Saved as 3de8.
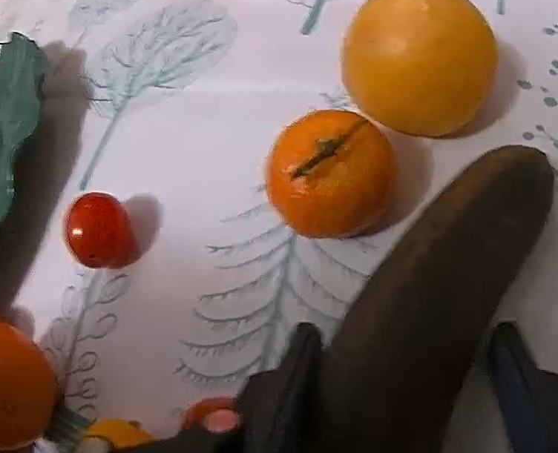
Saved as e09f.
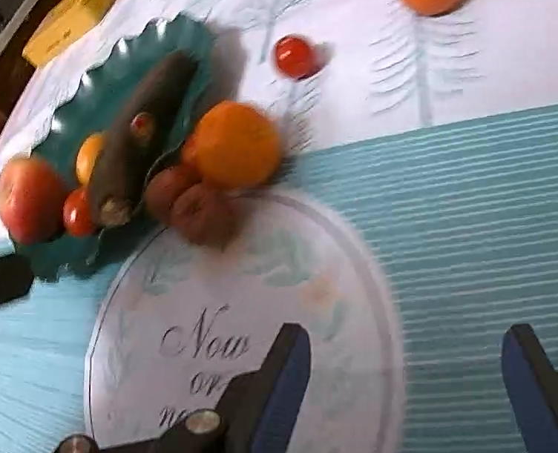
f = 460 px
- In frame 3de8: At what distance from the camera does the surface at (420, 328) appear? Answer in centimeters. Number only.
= 9.6
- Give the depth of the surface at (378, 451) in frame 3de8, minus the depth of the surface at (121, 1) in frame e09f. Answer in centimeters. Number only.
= -50.1
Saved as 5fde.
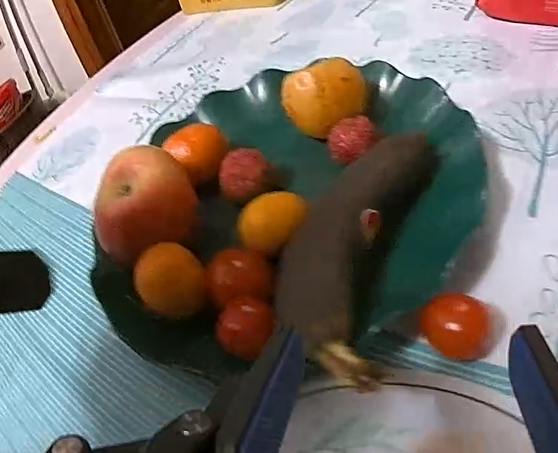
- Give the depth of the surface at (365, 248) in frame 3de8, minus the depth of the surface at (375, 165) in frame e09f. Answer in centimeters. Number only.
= -6.7
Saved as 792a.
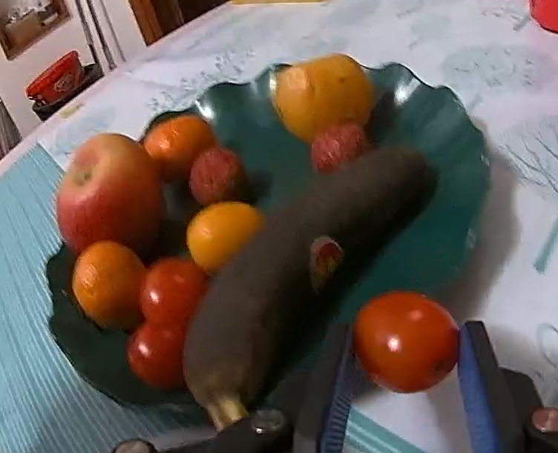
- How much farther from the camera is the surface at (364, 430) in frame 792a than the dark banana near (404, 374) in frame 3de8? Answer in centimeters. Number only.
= 5.5
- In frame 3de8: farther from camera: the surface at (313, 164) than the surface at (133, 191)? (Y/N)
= N
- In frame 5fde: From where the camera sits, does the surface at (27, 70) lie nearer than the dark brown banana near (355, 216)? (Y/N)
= N
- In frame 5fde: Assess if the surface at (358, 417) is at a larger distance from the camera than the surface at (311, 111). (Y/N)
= N
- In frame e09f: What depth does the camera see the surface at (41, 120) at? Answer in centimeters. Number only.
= 52.5
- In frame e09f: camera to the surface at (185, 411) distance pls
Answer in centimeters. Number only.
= 21.0
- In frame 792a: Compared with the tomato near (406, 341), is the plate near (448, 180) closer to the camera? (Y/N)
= N
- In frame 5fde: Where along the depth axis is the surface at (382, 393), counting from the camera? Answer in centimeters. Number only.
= 18.4
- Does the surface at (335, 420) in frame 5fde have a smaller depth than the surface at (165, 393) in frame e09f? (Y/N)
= Y
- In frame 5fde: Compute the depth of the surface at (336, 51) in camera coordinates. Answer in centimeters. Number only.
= 39.3
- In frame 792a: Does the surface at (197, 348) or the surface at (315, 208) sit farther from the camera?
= surface at (315, 208)
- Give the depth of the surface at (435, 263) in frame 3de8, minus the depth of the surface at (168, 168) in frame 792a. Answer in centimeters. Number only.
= -15.8
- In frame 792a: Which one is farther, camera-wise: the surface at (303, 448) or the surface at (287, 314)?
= surface at (287, 314)
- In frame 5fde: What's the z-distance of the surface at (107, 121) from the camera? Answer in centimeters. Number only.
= 44.9
